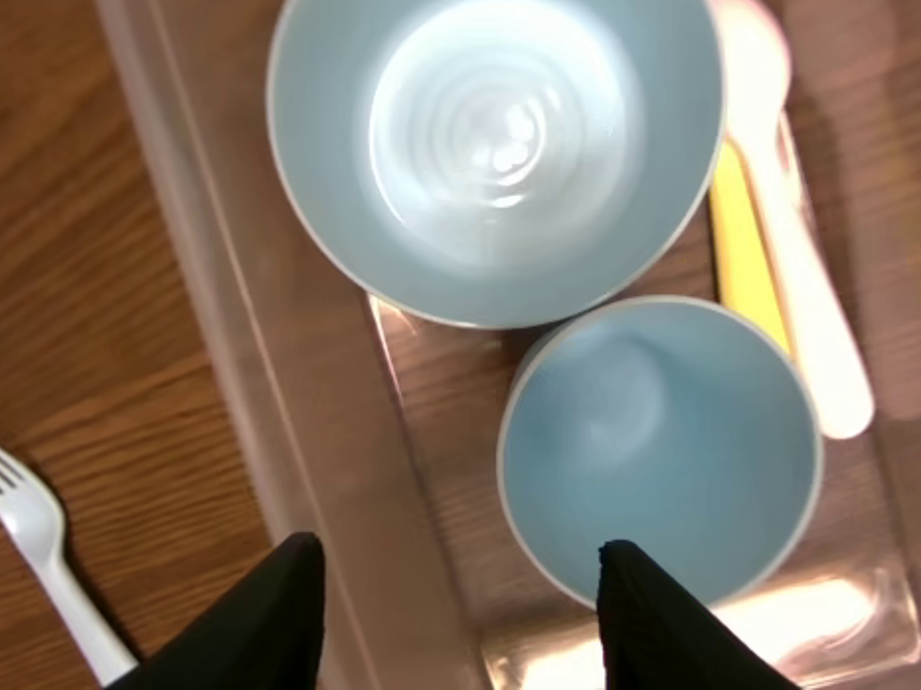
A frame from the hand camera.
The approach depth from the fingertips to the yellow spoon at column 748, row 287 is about 13 cm.
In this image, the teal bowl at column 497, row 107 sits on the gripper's right.
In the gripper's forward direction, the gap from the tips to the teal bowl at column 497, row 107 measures 16 cm.
